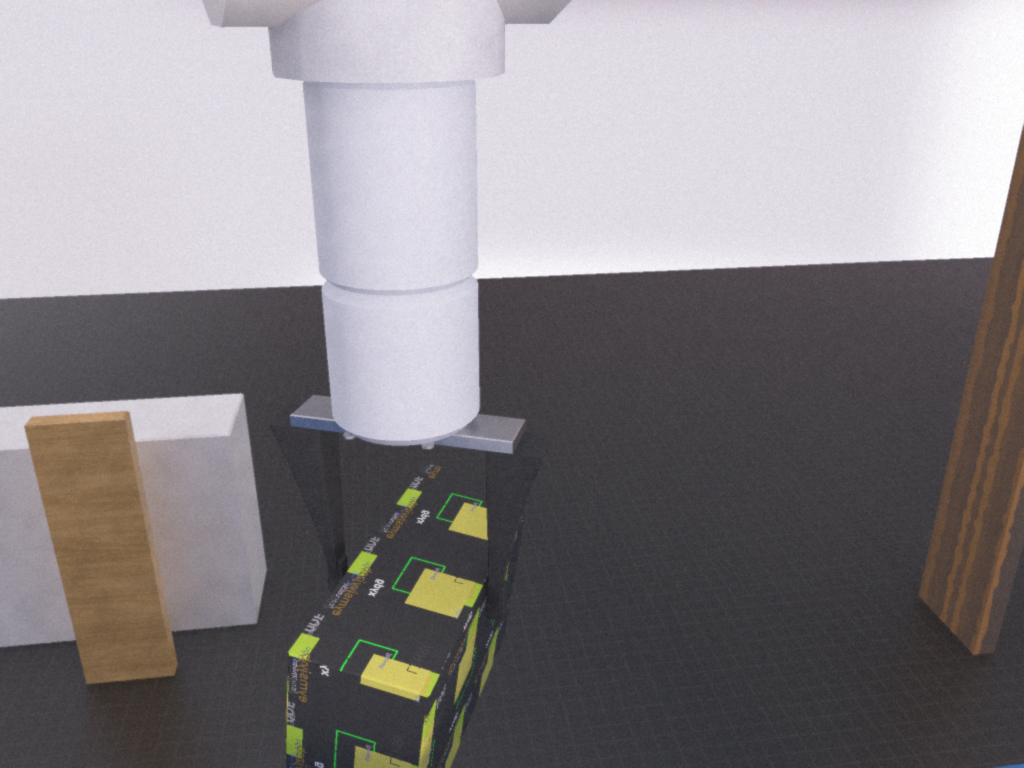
Please give distance of the box at (401, 637) from point (714, 283). No need to be exact.
Answer: 13 ft
What's the depth of the box at (401, 637) in this frame? No need to be exact.
Answer: 1 ft
Depth check: is point (378, 606) in front of point (902, 383) from the camera's point of view?
Answer: Yes
How far off is point (902, 383) from point (227, 292)? No need to be exact.
Answer: 9 ft
